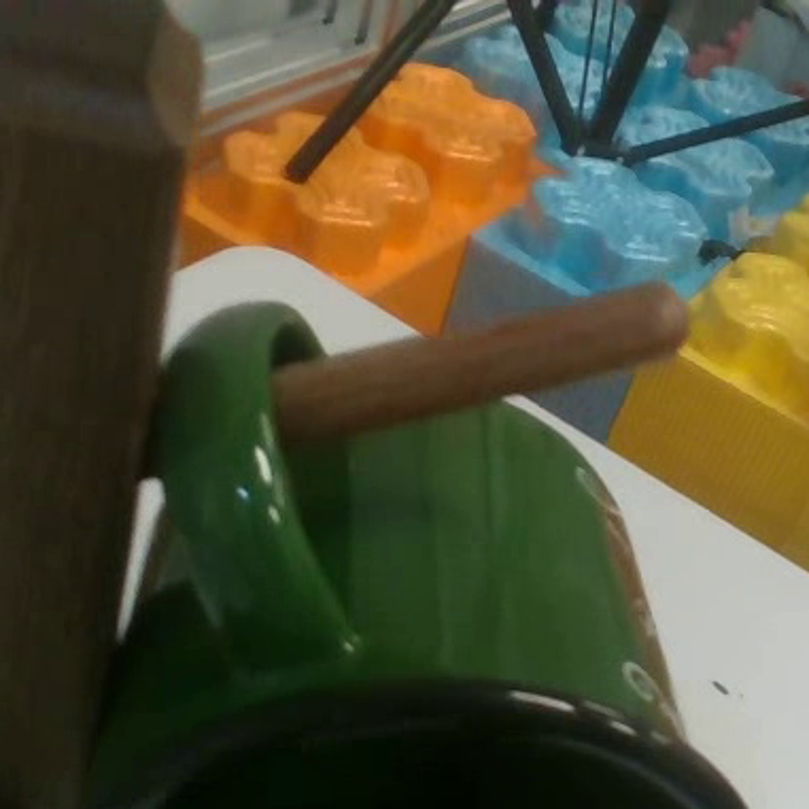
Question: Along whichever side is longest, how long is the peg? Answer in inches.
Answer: 1.8

